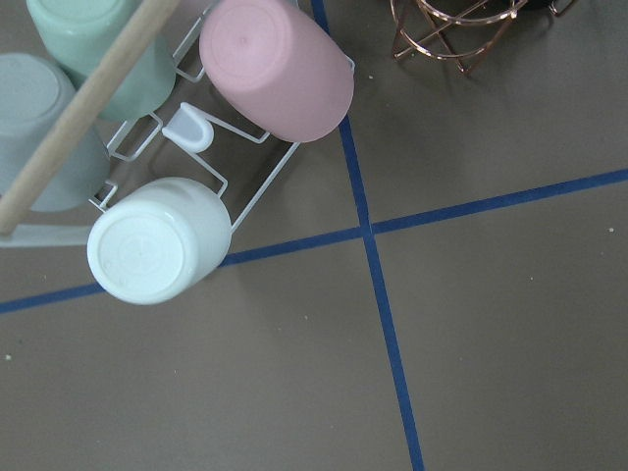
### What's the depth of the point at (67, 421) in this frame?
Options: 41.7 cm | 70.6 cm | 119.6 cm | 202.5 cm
41.7 cm

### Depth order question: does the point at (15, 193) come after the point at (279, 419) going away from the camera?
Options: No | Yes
No

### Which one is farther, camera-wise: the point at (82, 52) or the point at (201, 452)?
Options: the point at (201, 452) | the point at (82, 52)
the point at (201, 452)

